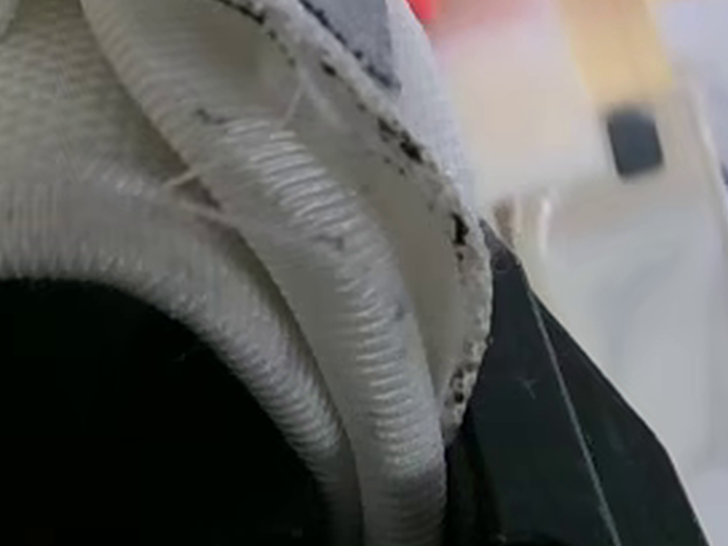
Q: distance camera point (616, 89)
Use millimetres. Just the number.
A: 412
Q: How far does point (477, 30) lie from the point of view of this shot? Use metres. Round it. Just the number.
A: 0.37
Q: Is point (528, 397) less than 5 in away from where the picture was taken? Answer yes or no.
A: yes
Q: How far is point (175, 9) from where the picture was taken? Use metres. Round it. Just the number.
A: 0.06
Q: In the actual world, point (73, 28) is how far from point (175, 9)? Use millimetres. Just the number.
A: 8
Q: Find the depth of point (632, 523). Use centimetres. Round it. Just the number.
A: 7
